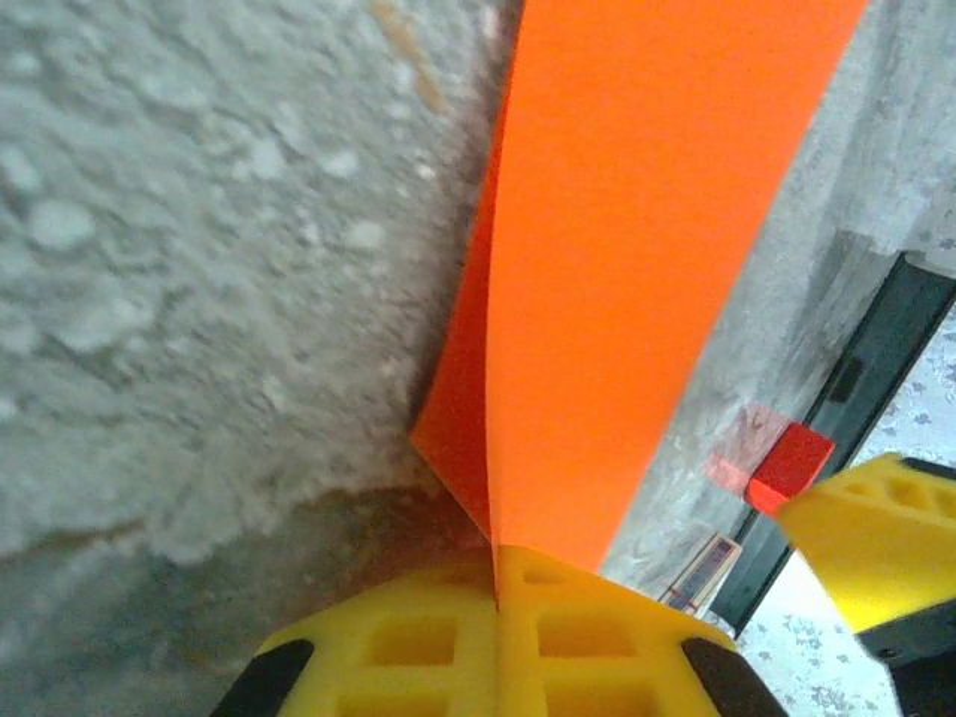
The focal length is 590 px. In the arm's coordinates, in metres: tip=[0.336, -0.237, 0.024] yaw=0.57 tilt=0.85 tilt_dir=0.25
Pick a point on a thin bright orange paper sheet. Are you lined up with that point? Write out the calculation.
Thin bright orange paper sheet: at (655, 123)
Going straight down, the gripper lands at: (446, 540)
Gap right in the image: about 0.043 m
Gap up in the image: about 0.059 m
Image right, in the arm's axes = (cos(yaw), sin(yaw)) = (cos(0.57), sin(0.57)) = (0.842, 0.540)
Image up, in the arm's axes = (-sin(yaw), cos(yaw)) = (-0.540, 0.842)
Move = gap right * image right + gap up * image up = 0.043 * (0.842, 0.540) + 0.059 * (-0.540, 0.842) = (0.004, 0.073) m
Goal = tip + move = (0.336, -0.237) + (0.004, 0.073) = (0.340, -0.164) m
Length of the move = sqrt(0.004^2 + 0.073^2) = 0.073 m
Lined up (within 0.02 m)? 0.073 >= 0.02, so no
